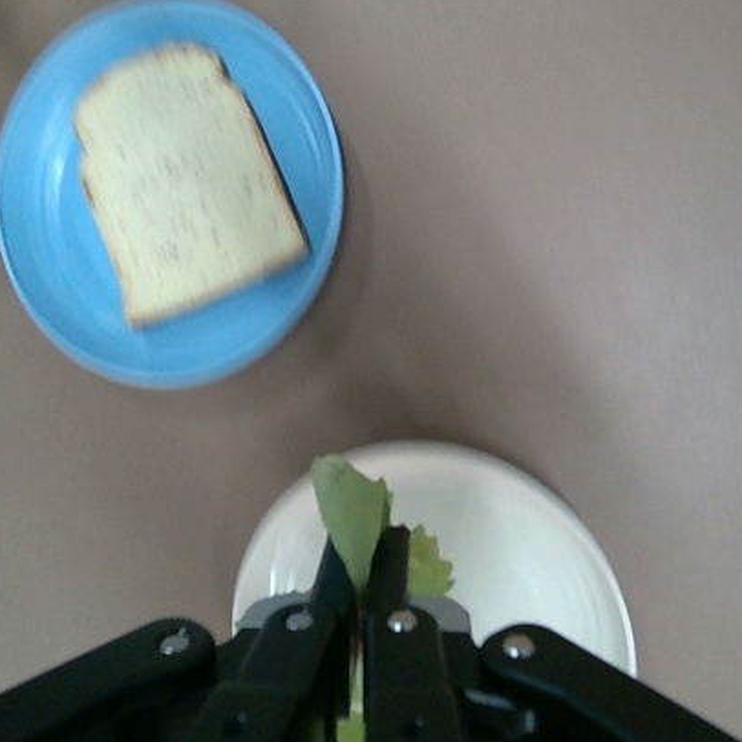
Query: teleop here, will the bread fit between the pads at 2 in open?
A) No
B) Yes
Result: A) No
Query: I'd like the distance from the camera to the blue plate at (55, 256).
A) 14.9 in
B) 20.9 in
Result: A) 14.9 in
